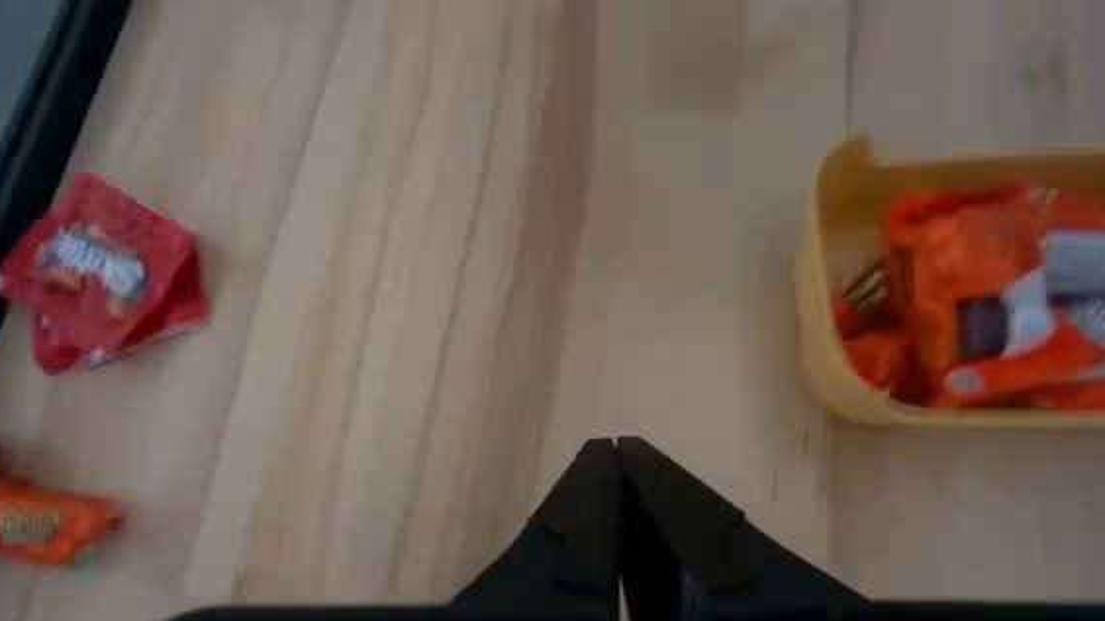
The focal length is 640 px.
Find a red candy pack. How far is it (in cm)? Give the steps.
Position in the image: (102, 265)
Endpoints: (12, 299), (189, 230)
Size in pixels = √((189 - 12)² + (299 - 230)²) = 190 px
Real size ≈ 9.0 cm
Distance from the camera = focal length × real size / size in pixels = 640 × 9.0 / 190 = 30.3 cm
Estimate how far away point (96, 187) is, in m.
0.31
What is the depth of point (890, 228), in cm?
21.6
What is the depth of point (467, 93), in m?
0.31
